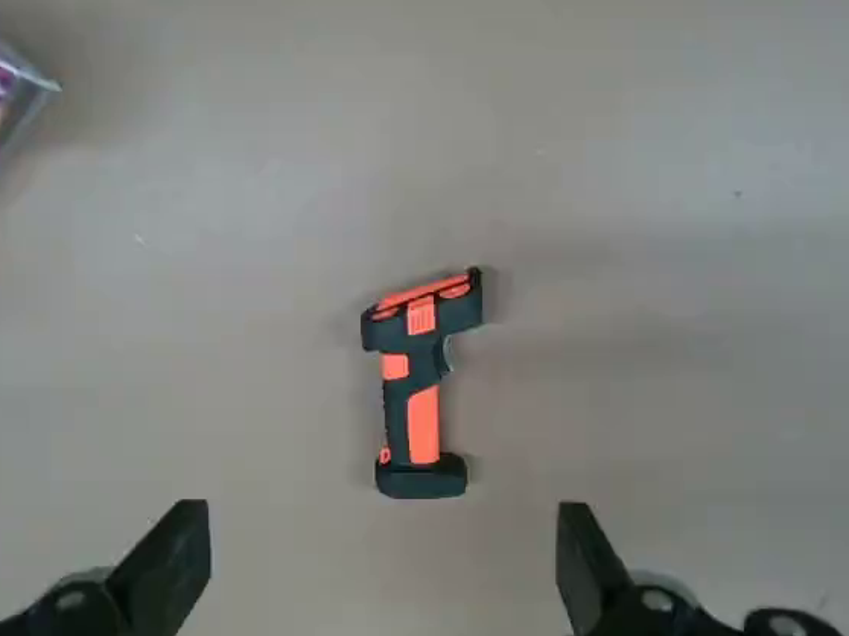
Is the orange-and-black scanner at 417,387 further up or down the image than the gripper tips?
Up
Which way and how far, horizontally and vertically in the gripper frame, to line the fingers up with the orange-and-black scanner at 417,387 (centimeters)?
Right 0.3 cm, down 4.5 cm
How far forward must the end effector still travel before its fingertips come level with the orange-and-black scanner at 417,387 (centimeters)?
31.8 cm
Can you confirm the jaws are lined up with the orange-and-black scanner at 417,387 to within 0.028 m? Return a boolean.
False
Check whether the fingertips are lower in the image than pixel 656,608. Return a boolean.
False
